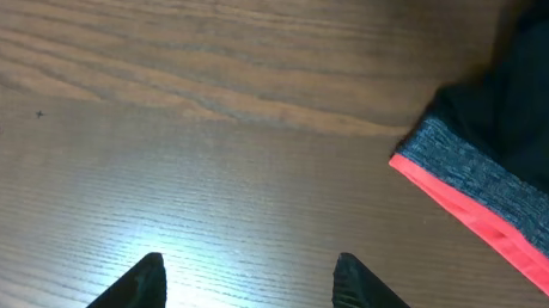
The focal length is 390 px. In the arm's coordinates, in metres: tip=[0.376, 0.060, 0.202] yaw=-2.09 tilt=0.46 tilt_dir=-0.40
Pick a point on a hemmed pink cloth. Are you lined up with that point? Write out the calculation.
Hemmed pink cloth: at (547, 275)
Going straight down, the gripper lands at: (267, 193)
Error right in the image ≈ 0.207 m
Error up in the image ≈ -0.057 m
Image right, in the arm's axes = (cos(yaw), sin(yaw)) = (cos(-2.09), sin(-2.09)) = (-0.496, -0.868)
Image up, in the arm's axes = (-sin(yaw), cos(yaw)) = (0.868, -0.496)
Move = error right × image right + error up × image up = 0.207 × (-0.496, -0.868) + (-0.057) × (0.868, -0.496) = (-0.152, -0.151) m
Goal = tip + move = (0.376, 0.060) + (-0.152, -0.151) = (0.224, -0.091) m
Distance to move = √((-0.152)² + (-0.151)²) = 0.214 m
Lined up (within 0.02 m)? 0.214 ≥ 0.02, so no
